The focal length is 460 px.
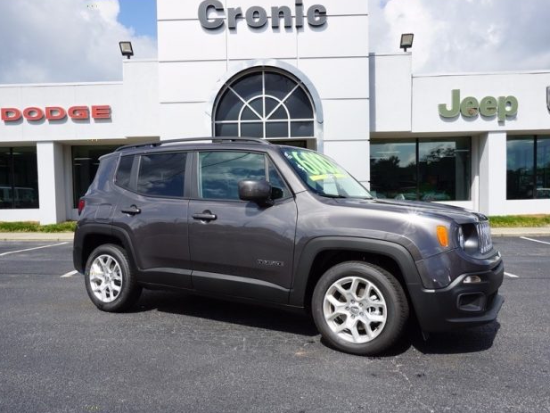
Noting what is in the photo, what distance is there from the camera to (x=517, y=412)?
2.94 metres

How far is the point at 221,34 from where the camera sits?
53.0ft

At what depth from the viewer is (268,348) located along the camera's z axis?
4.18 m

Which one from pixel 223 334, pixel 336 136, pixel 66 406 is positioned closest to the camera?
pixel 66 406

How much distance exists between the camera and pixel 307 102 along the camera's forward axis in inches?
623

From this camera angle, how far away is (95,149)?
20156 millimetres

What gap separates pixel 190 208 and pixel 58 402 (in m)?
2.26

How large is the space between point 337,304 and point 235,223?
4.07ft

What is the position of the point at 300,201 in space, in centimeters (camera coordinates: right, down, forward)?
(24, -5, 429)

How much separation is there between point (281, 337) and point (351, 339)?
2.63ft

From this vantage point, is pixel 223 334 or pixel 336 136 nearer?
pixel 223 334

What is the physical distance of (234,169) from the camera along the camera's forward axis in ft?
15.6

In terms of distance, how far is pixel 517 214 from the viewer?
1888 cm

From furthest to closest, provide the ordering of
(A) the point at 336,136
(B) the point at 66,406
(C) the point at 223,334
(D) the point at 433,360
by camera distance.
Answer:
(A) the point at 336,136, (C) the point at 223,334, (D) the point at 433,360, (B) the point at 66,406

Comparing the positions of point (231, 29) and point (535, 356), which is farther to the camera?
point (231, 29)

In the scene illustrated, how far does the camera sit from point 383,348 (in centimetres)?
385

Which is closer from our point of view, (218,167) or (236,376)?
(236,376)

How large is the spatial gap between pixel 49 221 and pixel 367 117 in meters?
13.2

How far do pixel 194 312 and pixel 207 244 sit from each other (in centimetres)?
121

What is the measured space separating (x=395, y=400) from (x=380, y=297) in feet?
3.16

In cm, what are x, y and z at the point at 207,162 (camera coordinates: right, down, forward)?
(-72, -46, 494)

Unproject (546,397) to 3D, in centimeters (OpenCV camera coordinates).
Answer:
(187, 131, 317)

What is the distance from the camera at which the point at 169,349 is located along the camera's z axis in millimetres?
4155
